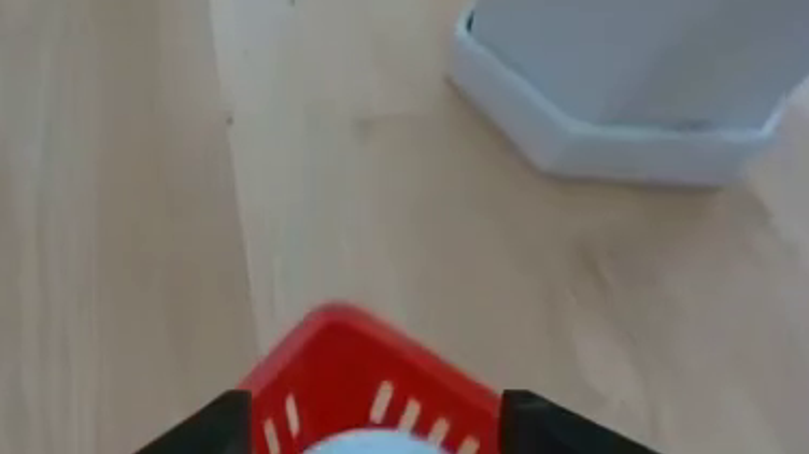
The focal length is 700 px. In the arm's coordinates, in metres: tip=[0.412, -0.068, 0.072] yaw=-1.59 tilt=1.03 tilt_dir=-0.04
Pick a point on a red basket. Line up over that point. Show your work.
Red basket: pixel (349, 377)
Going straight down, the gripper lands at: (370, 429)
Offset right in the image ≈ 0.000 m
Offset up in the image ≈ 0.024 m
Image right, in the arm's axes = (cos(yaw), sin(yaw)) = (cos(-1.59), sin(-1.59)) = (-0.019, -1.000)
Image up, in the arm's axes = (-sin(yaw), cos(yaw)) = (1.000, -0.019)
Move = offset right × image right + offset up × image up = 0.000 × (-0.019, -1.000) + 0.024 × (1.000, -0.019) = (0.024, 0.000) m
Target = tip + move = (0.412, -0.068) + (0.024, 0.000) = (0.436, -0.068) m
Length of the move = √(0.024² + 0.000²) = 0.024 m
Lined up before moving (within 0.02 m)? 0.024 ≥ 0.02, so no
